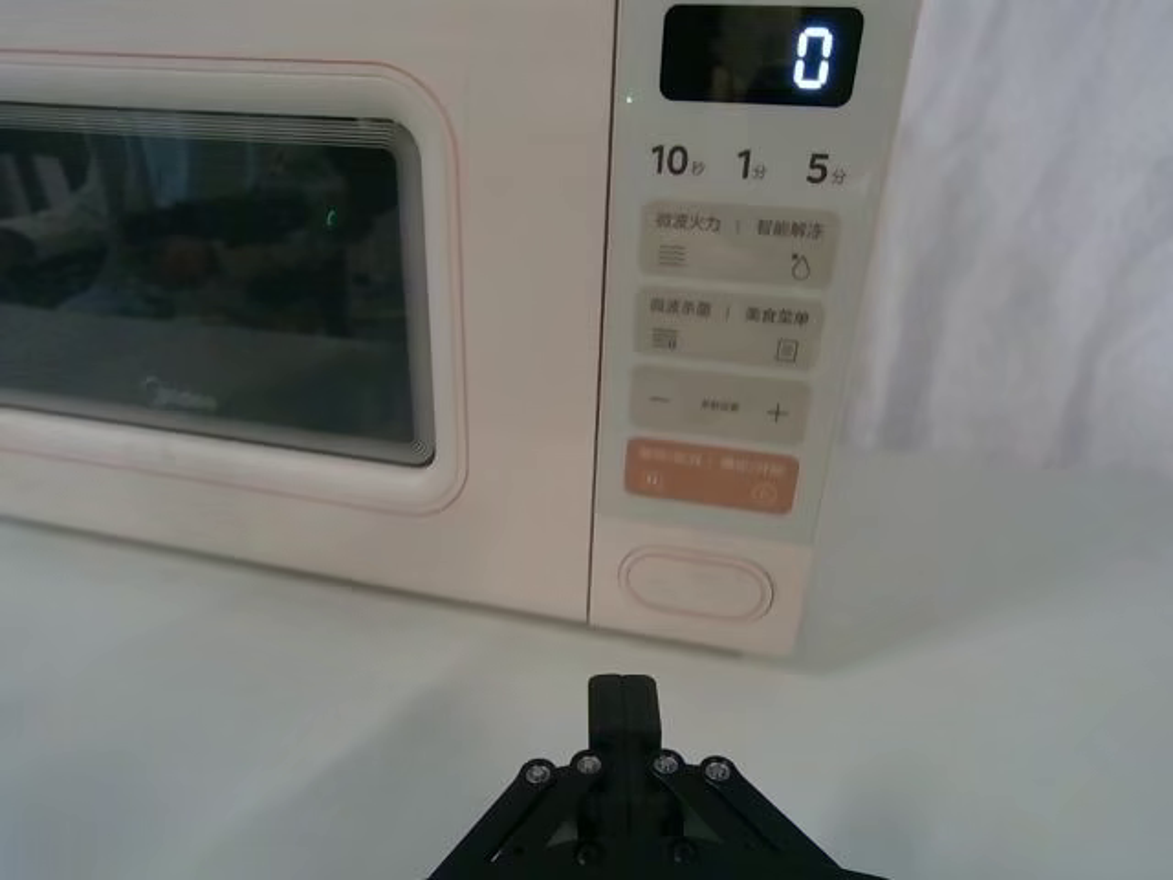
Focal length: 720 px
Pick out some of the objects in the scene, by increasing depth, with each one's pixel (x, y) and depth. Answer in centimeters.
- pink microwave oven: [534, 307], 23.8 cm
- white curtain: [1019, 307], 50.7 cm

